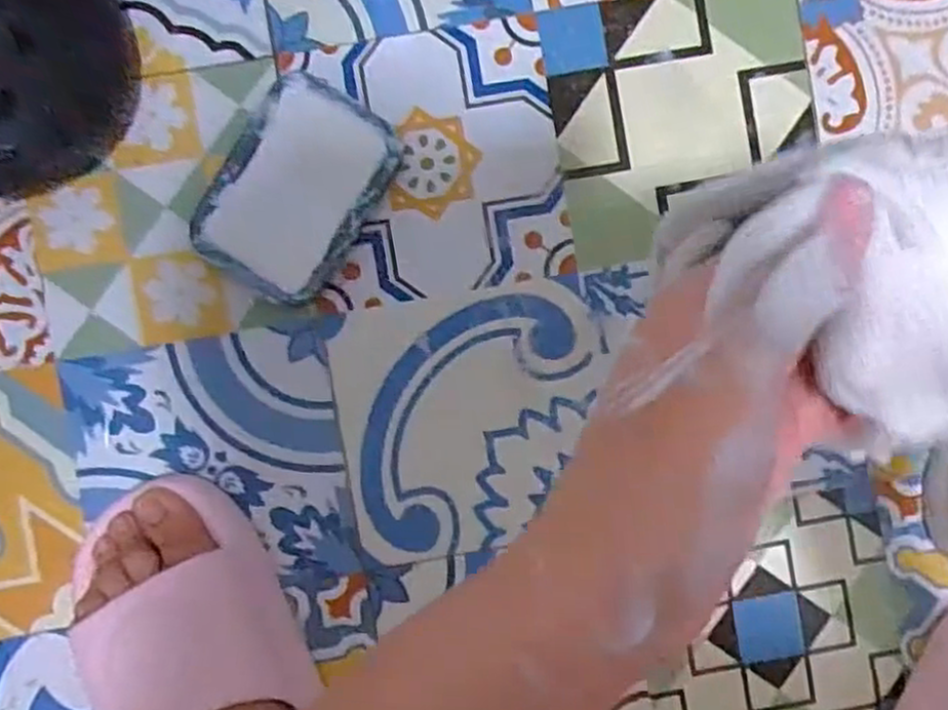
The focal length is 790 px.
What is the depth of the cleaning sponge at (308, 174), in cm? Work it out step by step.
Endpoints: (354, 100), (240, 281)
Real size ≈ 12.0 cm
Size in the image = √((354 − 240)² + (281 − 100)²) = 214 px
Depth = focal length × real size ÷ size in the image = 790 × 12.0 ÷ 214 = 44.3 cm
